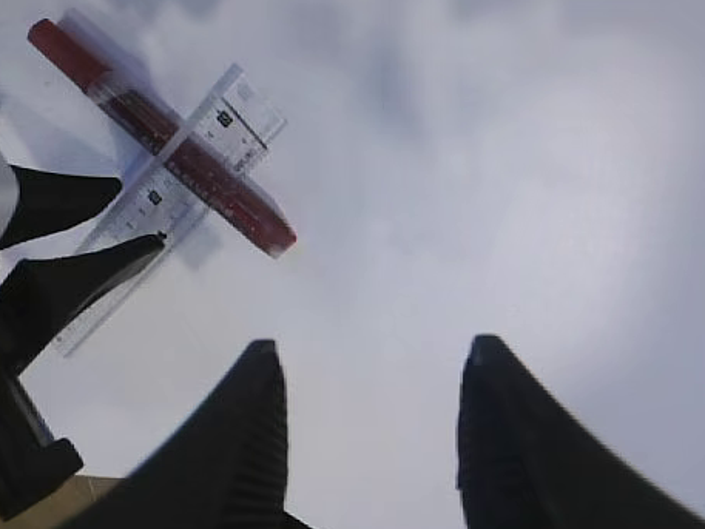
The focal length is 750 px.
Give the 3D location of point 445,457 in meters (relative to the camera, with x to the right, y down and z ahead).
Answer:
(0.037, 0.076, 0.309)

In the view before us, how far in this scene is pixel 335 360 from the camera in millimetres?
310

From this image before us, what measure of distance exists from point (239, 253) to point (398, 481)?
0.114 m

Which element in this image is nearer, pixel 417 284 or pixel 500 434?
pixel 500 434

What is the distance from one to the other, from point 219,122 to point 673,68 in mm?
162

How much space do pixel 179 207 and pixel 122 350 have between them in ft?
0.277

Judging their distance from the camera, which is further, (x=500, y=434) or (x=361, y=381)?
(x=361, y=381)

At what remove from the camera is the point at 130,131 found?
292mm

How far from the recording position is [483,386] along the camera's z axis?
0.330 feet

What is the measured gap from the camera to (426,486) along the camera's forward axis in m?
0.317

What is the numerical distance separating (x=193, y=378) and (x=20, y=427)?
0.115 metres

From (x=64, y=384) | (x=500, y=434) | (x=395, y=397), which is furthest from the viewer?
(x=64, y=384)

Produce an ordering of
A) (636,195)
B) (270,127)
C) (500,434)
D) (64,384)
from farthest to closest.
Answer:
(64,384)
(270,127)
(636,195)
(500,434)

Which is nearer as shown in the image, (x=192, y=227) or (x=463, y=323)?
(x=463, y=323)

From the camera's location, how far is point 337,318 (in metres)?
0.303

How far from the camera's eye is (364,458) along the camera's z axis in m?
0.323

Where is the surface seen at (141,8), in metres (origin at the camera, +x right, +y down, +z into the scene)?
(-0.080, -0.097, 0.285)

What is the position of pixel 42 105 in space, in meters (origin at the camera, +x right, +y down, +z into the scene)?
(-0.129, -0.066, 0.317)

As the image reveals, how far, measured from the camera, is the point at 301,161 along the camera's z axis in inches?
11.18

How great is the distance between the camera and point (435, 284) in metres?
0.283

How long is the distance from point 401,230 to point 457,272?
25mm

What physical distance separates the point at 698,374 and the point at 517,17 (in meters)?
0.136

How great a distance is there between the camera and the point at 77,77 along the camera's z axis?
0.291m
